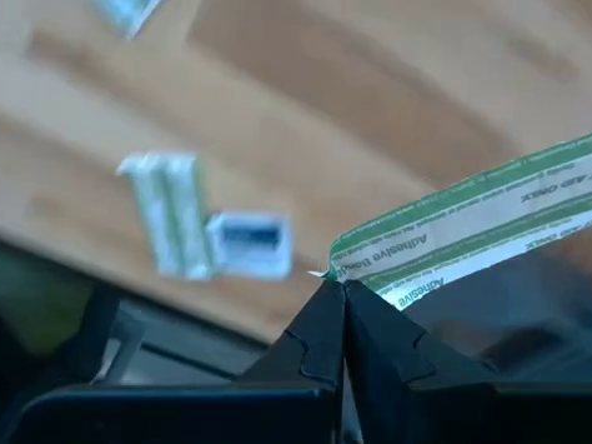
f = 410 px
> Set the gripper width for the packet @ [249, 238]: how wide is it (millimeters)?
56 mm
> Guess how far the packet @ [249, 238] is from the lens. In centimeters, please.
27.8 cm
